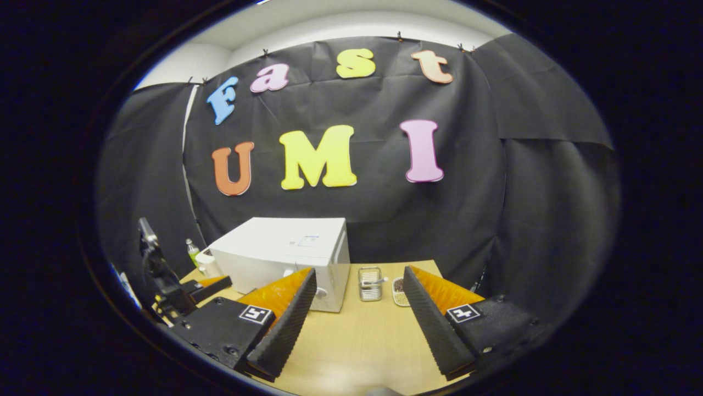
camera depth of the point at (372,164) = 75.4 cm.
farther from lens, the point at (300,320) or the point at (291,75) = The point at (291,75).
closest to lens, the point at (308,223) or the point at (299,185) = The point at (308,223).
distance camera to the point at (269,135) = 74.5 cm.
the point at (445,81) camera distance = 58.7 cm.
